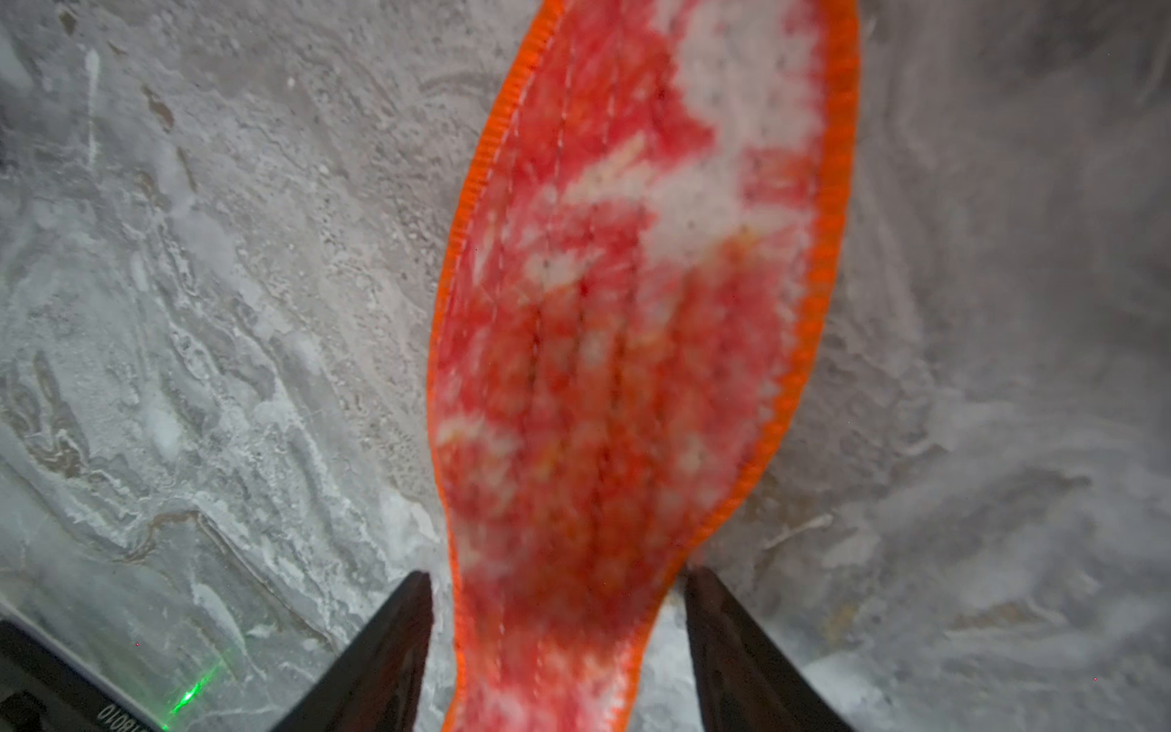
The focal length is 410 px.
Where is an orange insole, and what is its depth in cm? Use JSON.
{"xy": [636, 283], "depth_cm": 7.1}
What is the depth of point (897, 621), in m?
0.085
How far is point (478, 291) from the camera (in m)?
0.078
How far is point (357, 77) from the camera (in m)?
0.087
